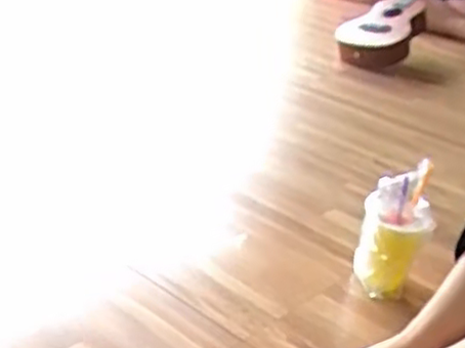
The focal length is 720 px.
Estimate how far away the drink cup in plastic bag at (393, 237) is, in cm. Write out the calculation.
Endpoints: (422, 160), (394, 297)
Physical size ≈ 21.6 cm
Size in pixels = √((422 − 394)² + (297 − 160)²) = 140 px
Depth = focal length × physical size ÷ size in pixels = 720 × 21.6 ÷ 140 = 111.1 cm
